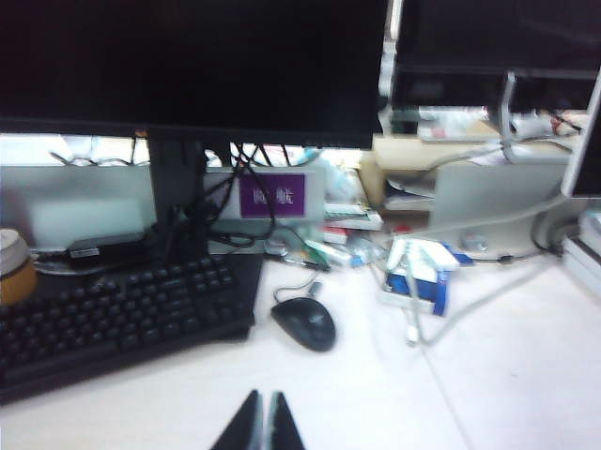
How far away from the viewer does the yellow-lidded jar at (17, 271) sit in centimeters? Digits only.
Answer:
55.0
What's the straight distance from the yellow-lidded jar at (17, 271) over to the black keyboard at (68, 337) in centimeters? Digits only.
Answer:
12.0
Can the hand, opened 4 centimeters, get around the black mouse at (305, 319)?
Answer:
no
